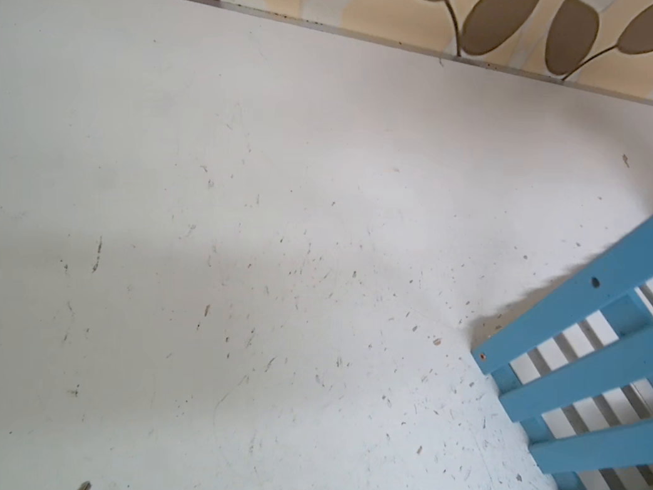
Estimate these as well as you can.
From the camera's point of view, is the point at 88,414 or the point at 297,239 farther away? The point at 297,239.
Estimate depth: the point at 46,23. Roughly 399 mm.
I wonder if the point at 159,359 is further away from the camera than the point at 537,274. No.
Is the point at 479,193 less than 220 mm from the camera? No.
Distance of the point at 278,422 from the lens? Roughly 269 mm.
